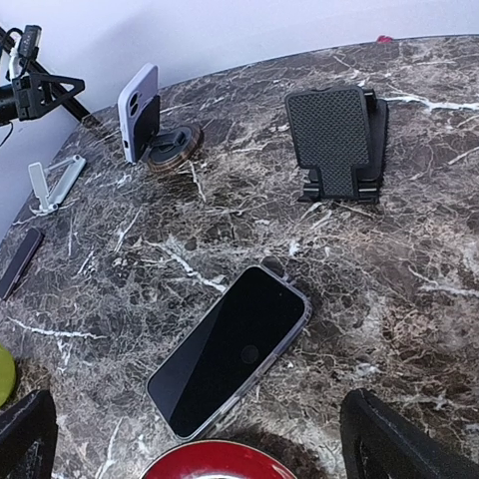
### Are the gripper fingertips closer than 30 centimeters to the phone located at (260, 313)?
Yes

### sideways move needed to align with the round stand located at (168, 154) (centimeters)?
4.3 left

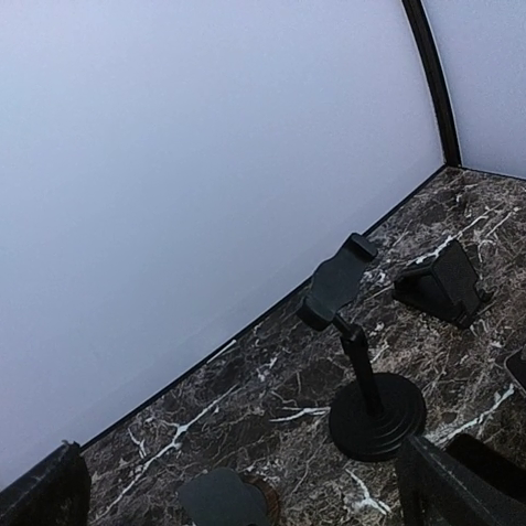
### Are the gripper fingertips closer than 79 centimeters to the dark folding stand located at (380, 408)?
Yes

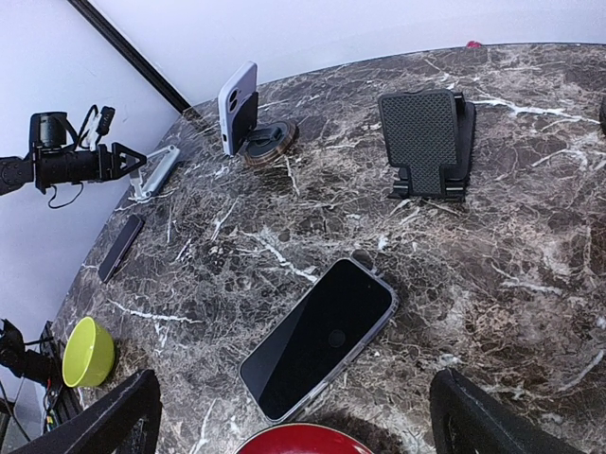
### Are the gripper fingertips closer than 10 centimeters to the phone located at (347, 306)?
No

